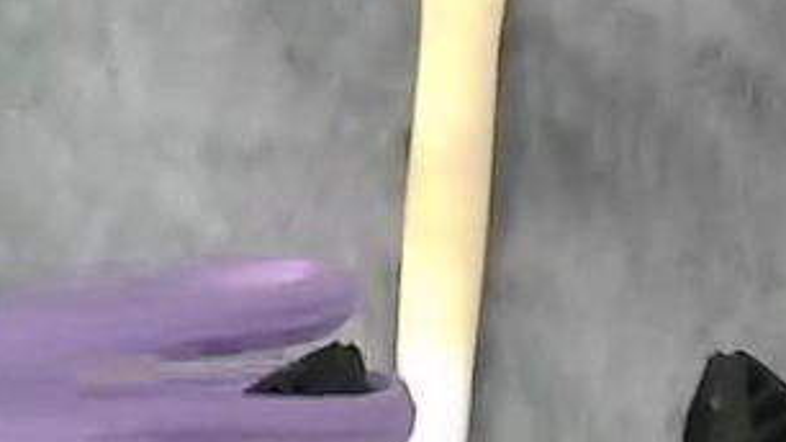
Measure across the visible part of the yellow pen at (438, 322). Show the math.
Actual span ≈ 1.1 cm
Opposite edges: (400, 319), (479, 326)
Apparent span = √((479 − 400)² + (326 − 319)²) = 79 px
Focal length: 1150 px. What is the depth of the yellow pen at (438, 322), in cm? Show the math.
Distance = focal length × actual span / apparent span = 1150 × 1.1 / 79 = 16.0 cm
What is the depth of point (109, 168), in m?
0.167
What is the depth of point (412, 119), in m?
0.165
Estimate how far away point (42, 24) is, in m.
0.164
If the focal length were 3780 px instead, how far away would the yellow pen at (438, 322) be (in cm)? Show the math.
Distance = focal length × actual span / apparent span = 3780 × 1.1 / 79 = 52.6 cm
